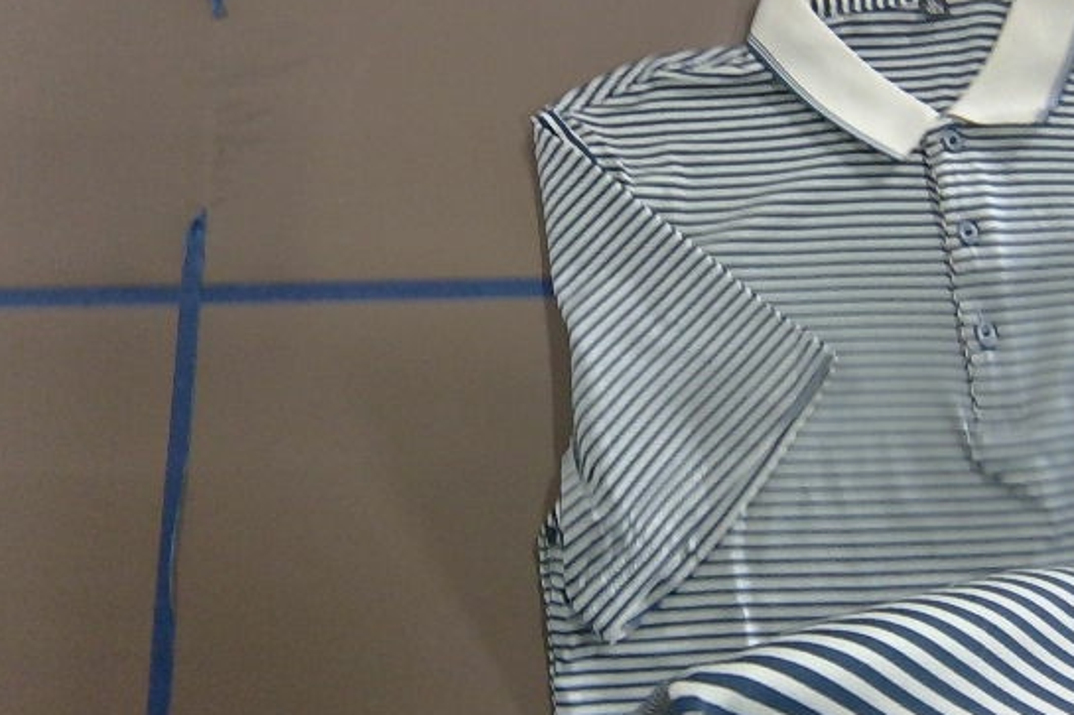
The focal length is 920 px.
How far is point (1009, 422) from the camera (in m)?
0.435
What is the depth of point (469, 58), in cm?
47.7
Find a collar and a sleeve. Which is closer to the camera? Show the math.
Collar: at (1019, 81), depth ≈ 48.7 cm
Sleeve: at (694, 383), depth ≈ 43.8 cm
Depths: 43.8 < 48.7
Answer: sleeve
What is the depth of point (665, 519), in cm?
42.2
